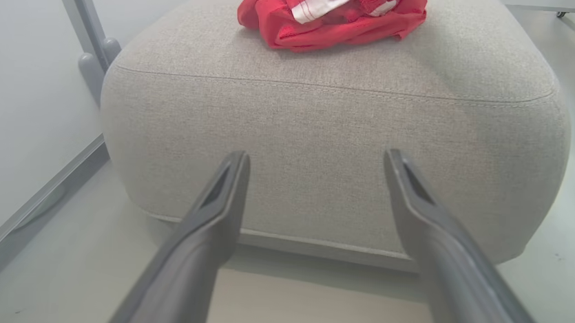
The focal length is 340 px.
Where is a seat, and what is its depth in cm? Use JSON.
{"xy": [330, 99], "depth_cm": 33.5}
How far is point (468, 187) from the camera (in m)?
0.341
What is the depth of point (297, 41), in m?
0.341
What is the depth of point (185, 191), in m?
0.423
